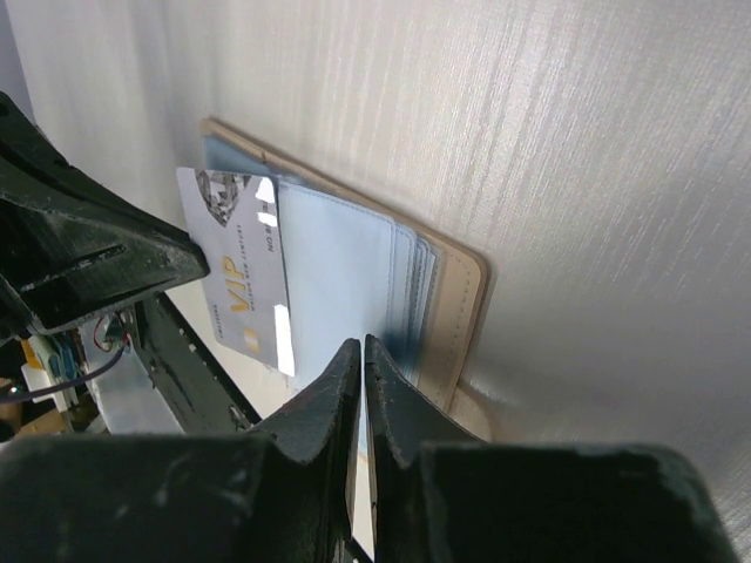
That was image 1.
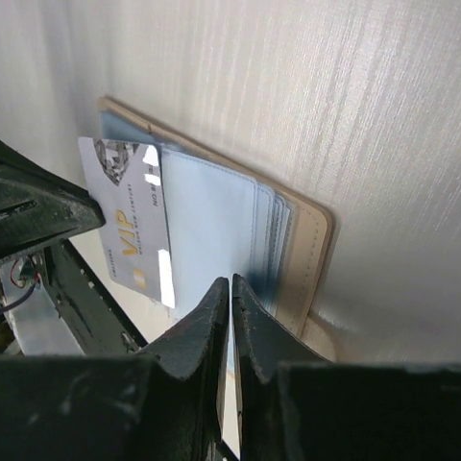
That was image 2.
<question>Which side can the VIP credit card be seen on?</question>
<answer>left</answer>
